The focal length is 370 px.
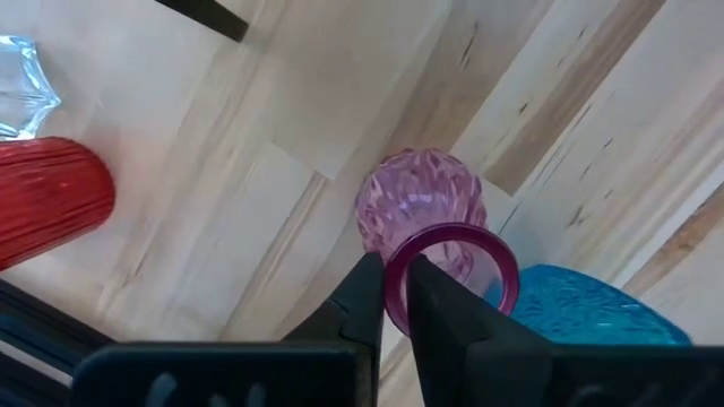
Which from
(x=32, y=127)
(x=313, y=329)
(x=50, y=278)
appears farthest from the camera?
(x=50, y=278)

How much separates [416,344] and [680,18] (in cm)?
20.8

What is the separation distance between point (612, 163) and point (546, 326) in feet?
0.341

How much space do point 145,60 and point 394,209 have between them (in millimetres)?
159

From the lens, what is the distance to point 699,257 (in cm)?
20.8

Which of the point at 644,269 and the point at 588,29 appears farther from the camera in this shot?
the point at 644,269

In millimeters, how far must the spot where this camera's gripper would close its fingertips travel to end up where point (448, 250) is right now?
22

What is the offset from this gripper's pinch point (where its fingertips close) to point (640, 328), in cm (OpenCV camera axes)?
(8.9, 2.5, 2.0)

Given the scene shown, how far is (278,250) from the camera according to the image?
0.720 feet

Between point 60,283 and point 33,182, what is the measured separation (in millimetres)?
97

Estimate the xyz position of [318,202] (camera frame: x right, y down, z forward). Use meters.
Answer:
(-0.026, -0.002, 0.210)

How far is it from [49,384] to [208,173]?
18.2cm

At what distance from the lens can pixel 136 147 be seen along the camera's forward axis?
20.6 cm

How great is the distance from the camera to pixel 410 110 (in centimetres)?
19.4

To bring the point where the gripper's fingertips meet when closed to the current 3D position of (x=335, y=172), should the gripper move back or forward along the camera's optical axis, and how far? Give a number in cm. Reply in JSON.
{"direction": "forward", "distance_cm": 9.6}

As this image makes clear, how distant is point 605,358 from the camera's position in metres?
0.035

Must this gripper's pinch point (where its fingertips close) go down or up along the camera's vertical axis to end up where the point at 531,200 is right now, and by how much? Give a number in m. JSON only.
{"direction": "up", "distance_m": 0.022}

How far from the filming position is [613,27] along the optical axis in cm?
17.9

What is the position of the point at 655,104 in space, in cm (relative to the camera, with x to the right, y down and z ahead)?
(15.0, -5.3, 18.7)

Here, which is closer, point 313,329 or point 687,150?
point 313,329

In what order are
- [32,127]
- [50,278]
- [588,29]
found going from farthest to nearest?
[50,278] → [32,127] → [588,29]

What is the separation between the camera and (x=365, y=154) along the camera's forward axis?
0.661 feet

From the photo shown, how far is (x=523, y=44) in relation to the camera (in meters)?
0.183

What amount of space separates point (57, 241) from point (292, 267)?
0.121 meters

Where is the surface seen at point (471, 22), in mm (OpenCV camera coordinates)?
(53, -92, 181)

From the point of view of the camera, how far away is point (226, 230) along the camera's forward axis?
0.713ft
